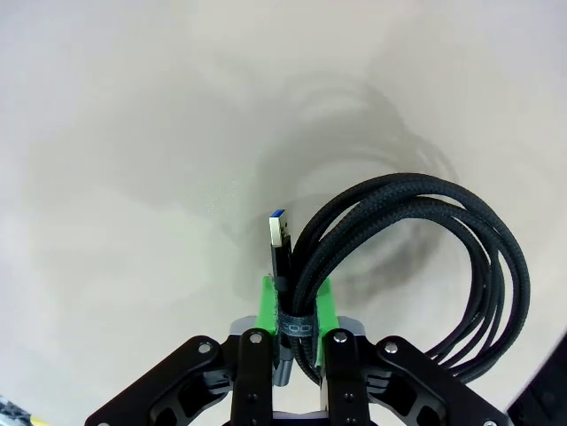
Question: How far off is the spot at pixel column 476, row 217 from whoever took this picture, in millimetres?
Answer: 126 millimetres.

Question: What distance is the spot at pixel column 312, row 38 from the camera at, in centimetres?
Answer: 14.5 centimetres.

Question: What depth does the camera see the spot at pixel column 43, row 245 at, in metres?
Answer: 0.190 metres.

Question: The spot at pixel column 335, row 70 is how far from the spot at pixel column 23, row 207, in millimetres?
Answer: 230 millimetres.

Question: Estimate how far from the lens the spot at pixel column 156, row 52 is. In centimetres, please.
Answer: 14.8 centimetres.

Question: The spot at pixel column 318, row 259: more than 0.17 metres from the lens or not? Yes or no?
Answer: No.

